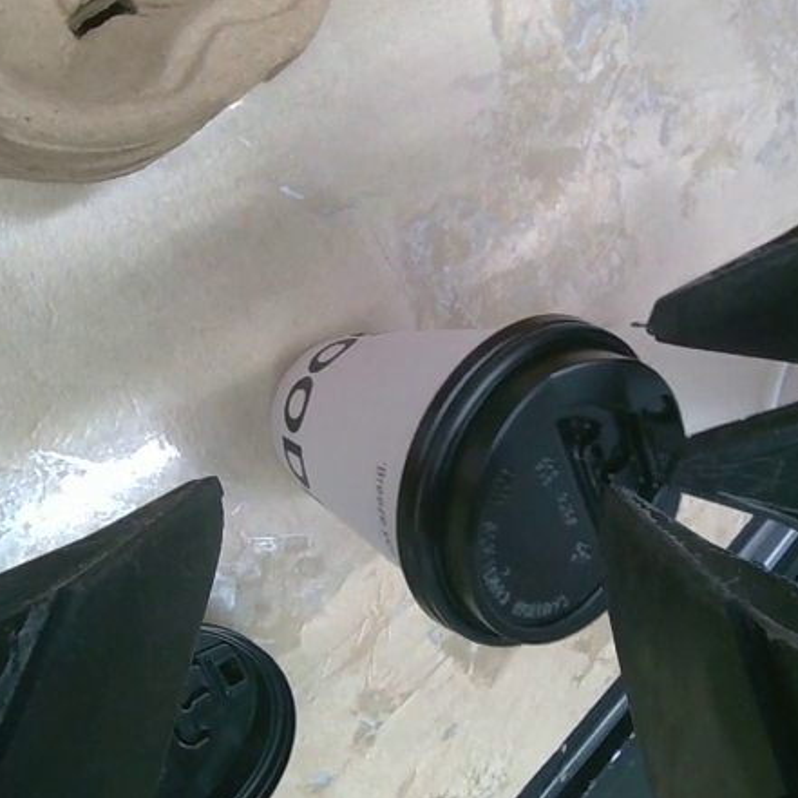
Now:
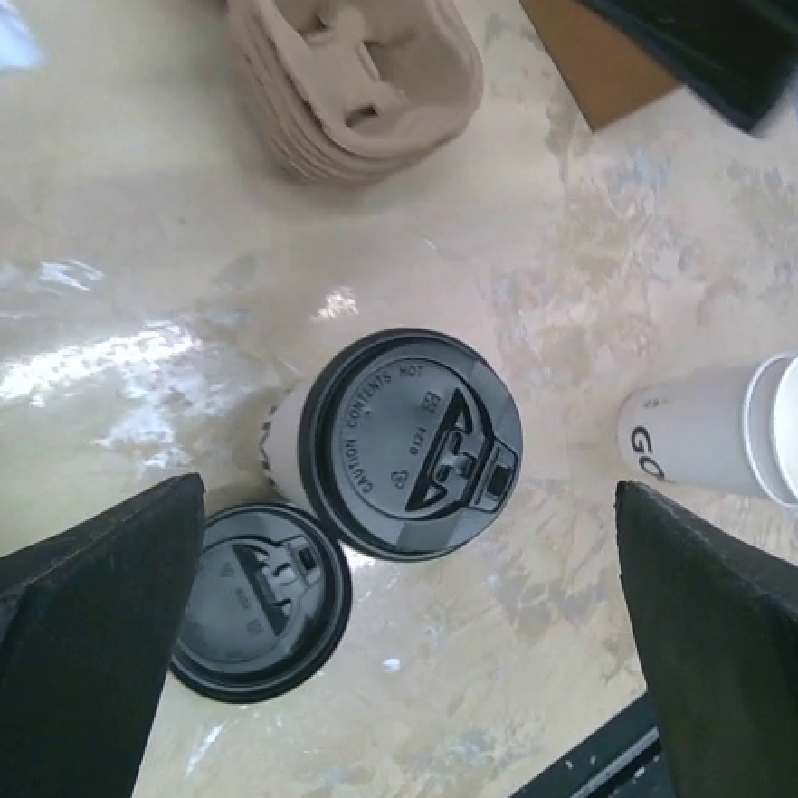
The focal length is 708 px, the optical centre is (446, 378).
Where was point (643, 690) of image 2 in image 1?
[617, 675]
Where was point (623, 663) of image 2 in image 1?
[596, 656]
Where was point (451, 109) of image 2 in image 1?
[283, 5]
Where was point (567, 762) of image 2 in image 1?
[539, 779]
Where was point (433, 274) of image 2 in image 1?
[304, 242]
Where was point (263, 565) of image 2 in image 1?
hidden
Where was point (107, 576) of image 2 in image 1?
on the gripper
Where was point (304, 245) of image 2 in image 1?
[63, 251]
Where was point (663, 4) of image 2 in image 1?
moved
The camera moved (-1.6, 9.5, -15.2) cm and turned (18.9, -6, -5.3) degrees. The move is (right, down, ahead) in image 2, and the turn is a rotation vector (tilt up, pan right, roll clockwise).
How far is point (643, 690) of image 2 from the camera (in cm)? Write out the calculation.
Same point in image 1: (617, 675)
Lens distortion: small
Without the rotation = (617, 675) rotated by (-18.9, 6, 5.3) degrees = (702, 1051)
Shift in y = 1051 − 690 = 361 px
Pixels from centre = 1051 − 378 = 673 px
Depth = (focal length × move down − pixels from centre × move ahead) ÷ shift = (708 × 9.5 − 673 × (-15.2)) ÷ 361 = (6726 − (-10229.6)) ÷ 361 = 16955.6 ÷ 361 = 47.0 cm
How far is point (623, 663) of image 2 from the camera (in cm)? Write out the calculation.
Same point in image 1: (596, 656)
Lens distortion: small
Without the rotation = (596, 656) rotated by (-18.9, 6, 5.3) degrees = (674, 1016)
Shift in y = 1016 − 663 = 353 px
Pixels from centre = 1016 − 378 = 638 px
Depth = (focal length × move down − pixels from centre × move ahead) ÷ shift = (708 × 9.5 − 638 × (-15.2)) ÷ 353 = (6726 − (-9697.6)) ÷ 353 = 16423.6 ÷ 353 = 46.5 cm
